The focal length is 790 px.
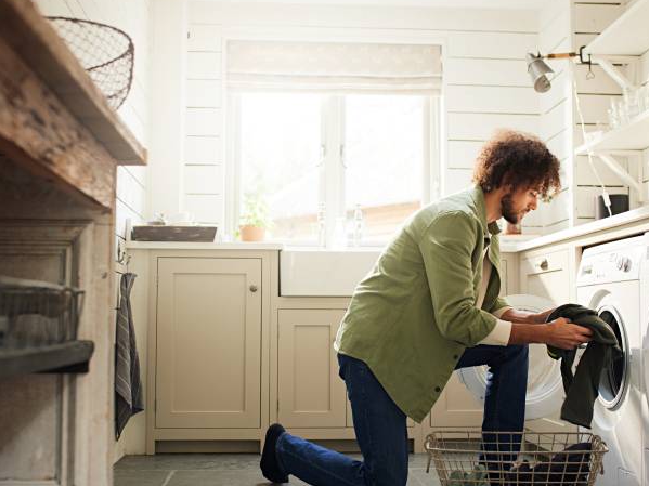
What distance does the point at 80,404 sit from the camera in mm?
1386

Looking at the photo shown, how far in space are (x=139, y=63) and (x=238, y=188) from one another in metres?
0.86

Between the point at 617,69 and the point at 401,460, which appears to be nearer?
the point at 401,460

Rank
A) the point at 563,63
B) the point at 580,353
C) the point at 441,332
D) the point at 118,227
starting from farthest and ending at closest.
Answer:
1. the point at 563,63
2. the point at 118,227
3. the point at 580,353
4. the point at 441,332

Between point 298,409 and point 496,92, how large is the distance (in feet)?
6.65

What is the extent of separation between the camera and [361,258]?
3.58 meters

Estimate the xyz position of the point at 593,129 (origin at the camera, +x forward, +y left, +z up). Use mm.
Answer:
(3813, -1303, 552)

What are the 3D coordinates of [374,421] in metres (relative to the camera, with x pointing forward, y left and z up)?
(2.29, -0.14, -0.52)

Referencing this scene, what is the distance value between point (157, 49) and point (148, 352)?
156 cm

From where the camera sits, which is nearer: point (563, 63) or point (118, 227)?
point (118, 227)

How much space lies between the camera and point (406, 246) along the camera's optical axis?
236 centimetres

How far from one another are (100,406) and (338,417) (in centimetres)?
220

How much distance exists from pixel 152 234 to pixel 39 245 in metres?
2.15

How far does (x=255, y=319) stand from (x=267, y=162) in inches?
44.1

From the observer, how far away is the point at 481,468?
2.10 metres

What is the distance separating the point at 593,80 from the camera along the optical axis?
385cm

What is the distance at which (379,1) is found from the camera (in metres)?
4.22

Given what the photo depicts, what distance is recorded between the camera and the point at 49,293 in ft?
4.28

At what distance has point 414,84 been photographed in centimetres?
428

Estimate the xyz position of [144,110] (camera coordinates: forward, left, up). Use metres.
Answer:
(3.89, 0.87, 0.64)

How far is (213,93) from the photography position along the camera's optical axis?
165 inches

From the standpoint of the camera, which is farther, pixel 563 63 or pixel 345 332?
pixel 563 63

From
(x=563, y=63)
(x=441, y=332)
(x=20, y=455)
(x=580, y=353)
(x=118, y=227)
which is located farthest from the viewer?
(x=563, y=63)
